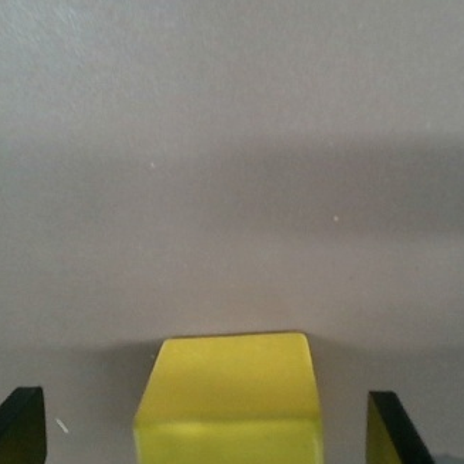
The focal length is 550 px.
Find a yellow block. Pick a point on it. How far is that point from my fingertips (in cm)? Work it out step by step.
Where the fingertips would meet: at (211, 405), depth ~ 16.4 cm
Yellow block: at (226, 423), depth ~ 14.2 cm
Forward = object depth - fingertip depth = 14.2 - 16.4 = -2.2 cm
Right of the fingertips ~ 0.5 cm
Down from the fingertips ~ -0.3 cm
Total distance = sqrt(forward**2 + right**2 + down**2) = sqrt((-2.2)**2 + 0.5**2 + (-0.3)**2) = 2.3 cm
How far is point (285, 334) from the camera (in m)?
0.188
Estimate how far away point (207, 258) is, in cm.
18.4
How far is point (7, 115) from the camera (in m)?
0.177
